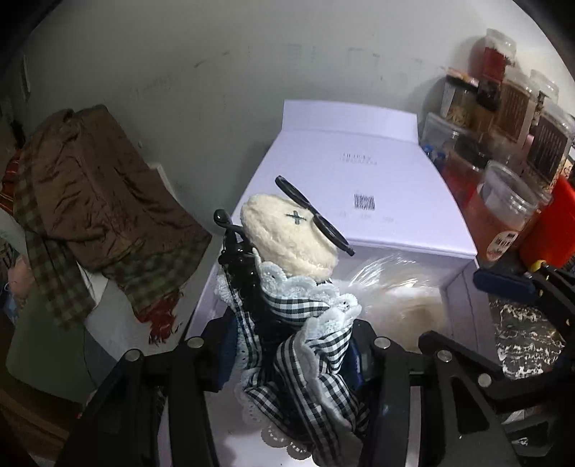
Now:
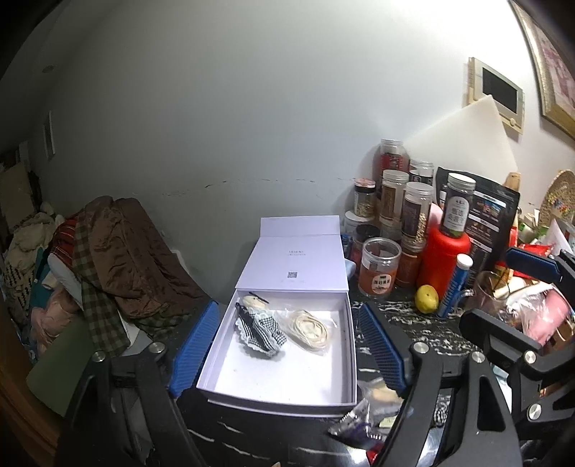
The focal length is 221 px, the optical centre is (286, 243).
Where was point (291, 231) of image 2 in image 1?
[338, 125]
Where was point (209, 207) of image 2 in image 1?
[199, 95]
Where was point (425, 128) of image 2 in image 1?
out of view
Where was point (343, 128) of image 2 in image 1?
out of view
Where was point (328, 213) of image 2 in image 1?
[399, 108]
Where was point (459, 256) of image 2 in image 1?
out of view
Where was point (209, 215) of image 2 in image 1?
[199, 107]
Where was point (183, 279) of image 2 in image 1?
[164, 203]
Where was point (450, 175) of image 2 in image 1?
out of view
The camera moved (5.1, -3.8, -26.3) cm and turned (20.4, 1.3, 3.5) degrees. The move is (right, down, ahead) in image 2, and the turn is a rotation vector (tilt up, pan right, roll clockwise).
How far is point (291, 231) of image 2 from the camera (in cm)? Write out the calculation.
In image 1: (338, 125)
Lens distortion: too large to triangulate
Depth by eye ≈ 61.0 cm
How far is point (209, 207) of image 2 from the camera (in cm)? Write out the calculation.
In image 1: (199, 95)
Lens distortion: too large to triangulate
Depth by eye ≈ 72.2 cm
